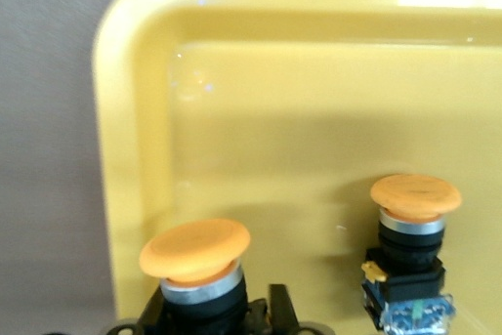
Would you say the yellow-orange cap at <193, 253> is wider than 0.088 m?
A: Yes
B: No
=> B
